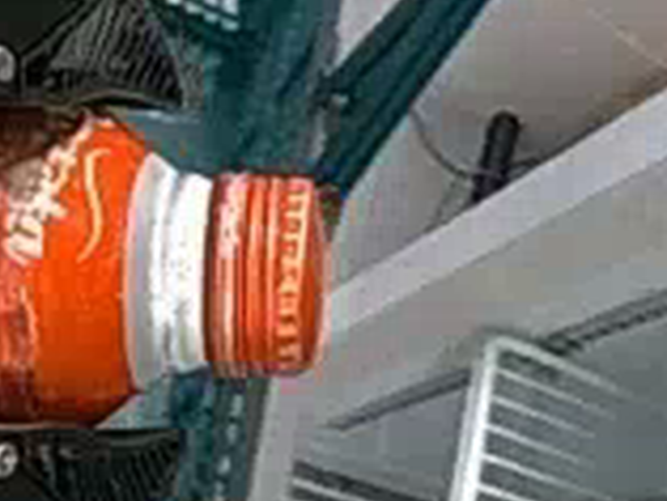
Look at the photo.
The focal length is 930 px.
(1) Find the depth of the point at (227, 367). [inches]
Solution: 6.7in
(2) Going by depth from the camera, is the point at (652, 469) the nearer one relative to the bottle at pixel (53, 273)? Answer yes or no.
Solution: no
